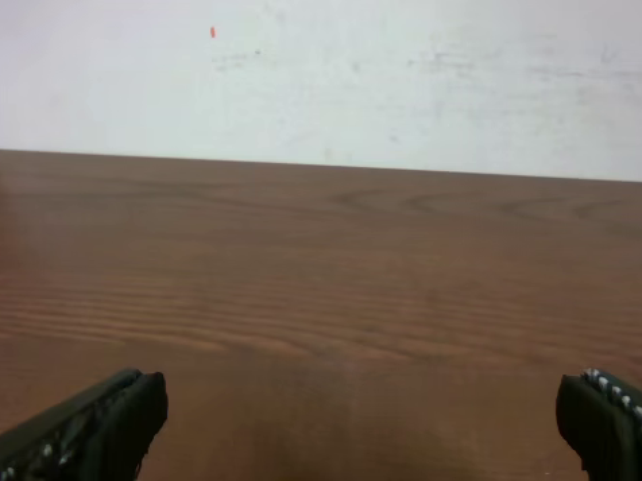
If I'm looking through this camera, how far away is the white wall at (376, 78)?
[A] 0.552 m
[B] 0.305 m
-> A
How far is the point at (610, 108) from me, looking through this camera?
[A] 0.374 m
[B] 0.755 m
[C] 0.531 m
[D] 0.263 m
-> C
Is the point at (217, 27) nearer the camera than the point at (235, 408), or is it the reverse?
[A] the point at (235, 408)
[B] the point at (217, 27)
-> A
